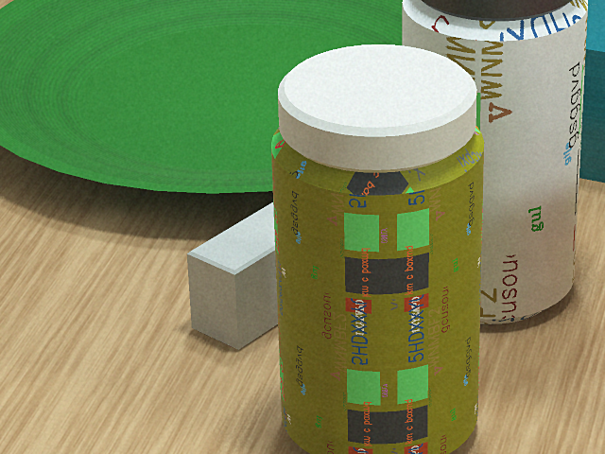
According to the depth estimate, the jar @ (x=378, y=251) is 59.2 cm from the camera.
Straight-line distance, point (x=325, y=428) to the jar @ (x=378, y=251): 7.1 cm.
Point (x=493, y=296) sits 70.2 cm from the camera.
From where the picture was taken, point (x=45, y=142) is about 81.4 cm away.
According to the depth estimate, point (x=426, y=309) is 60.6 cm from the camera.
